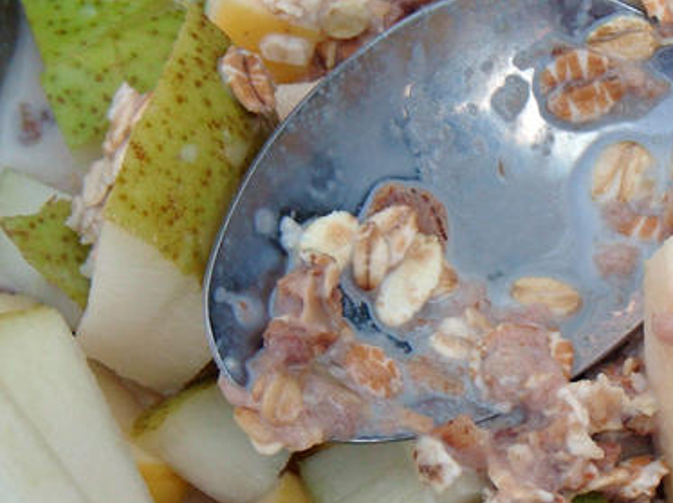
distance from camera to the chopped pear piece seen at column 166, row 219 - 22 cm
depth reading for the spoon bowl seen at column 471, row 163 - 23 cm
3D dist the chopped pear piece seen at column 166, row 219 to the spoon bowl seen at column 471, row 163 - 3 cm
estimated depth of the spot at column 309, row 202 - 22 cm
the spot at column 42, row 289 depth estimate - 24 cm
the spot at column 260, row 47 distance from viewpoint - 24 cm
